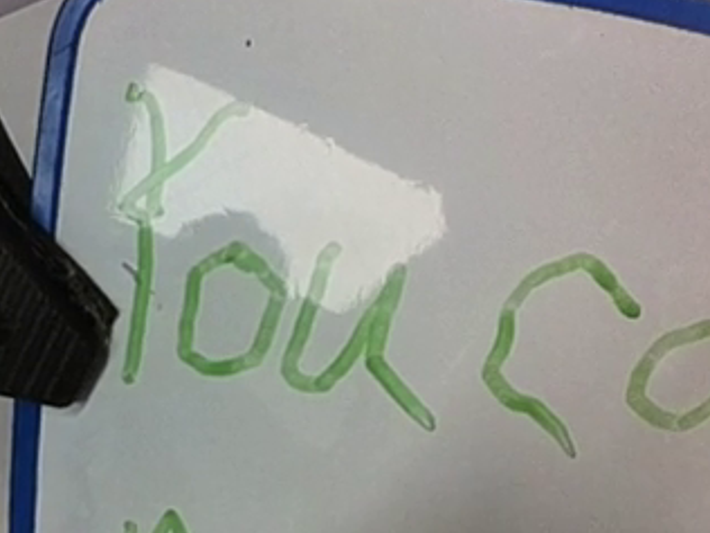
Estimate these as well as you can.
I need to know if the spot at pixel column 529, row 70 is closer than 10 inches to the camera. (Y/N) Y
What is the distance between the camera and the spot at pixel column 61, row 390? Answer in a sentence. Looking through the camera, the spot at pixel column 61, row 390 is about 4.9 inches away.
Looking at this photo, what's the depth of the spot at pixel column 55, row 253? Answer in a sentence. As far as I can tell, the spot at pixel column 55, row 253 is 4.9 inches from the camera.
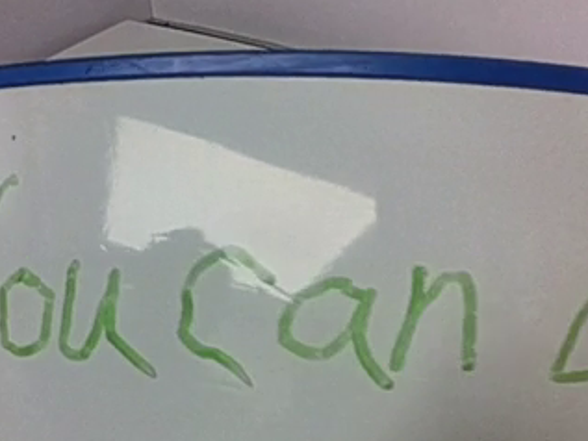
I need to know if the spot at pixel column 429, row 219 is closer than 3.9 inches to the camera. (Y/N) N
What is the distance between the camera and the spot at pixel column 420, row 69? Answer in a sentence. Looking through the camera, the spot at pixel column 420, row 69 is about 4.9 inches away.
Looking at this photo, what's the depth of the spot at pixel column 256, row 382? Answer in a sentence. As far as I can tell, the spot at pixel column 256, row 382 is 5.3 inches from the camera.
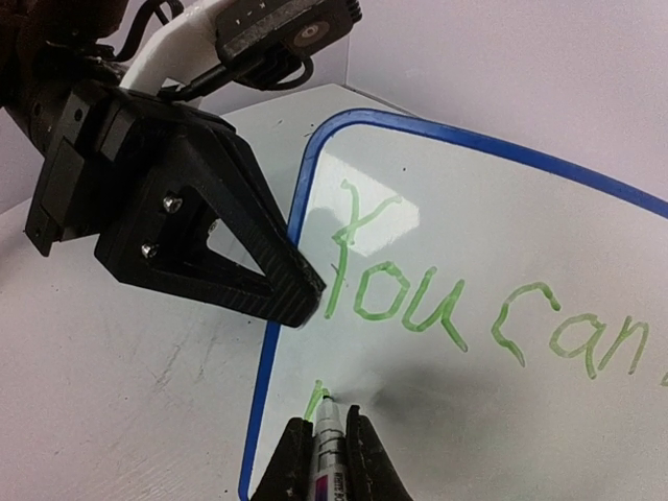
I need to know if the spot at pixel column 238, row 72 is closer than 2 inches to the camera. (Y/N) N
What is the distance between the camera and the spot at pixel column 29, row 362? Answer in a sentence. Looking through the camera, the spot at pixel column 29, row 362 is about 8.9 inches away.
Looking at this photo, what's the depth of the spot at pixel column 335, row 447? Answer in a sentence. As far as I can tell, the spot at pixel column 335, row 447 is 3.0 inches from the camera.
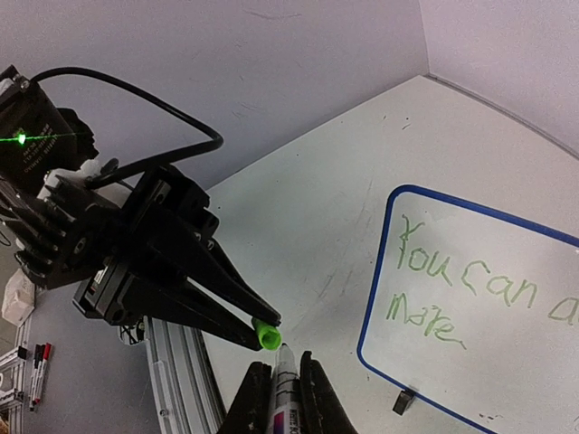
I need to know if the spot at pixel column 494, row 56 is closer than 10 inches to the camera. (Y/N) N
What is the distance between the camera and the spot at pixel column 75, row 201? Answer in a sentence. Looking through the camera, the spot at pixel column 75, row 201 is about 3.3 inches away.
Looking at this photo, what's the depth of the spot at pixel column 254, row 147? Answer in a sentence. As far as I can tell, the spot at pixel column 254, row 147 is 26.9 inches from the camera.
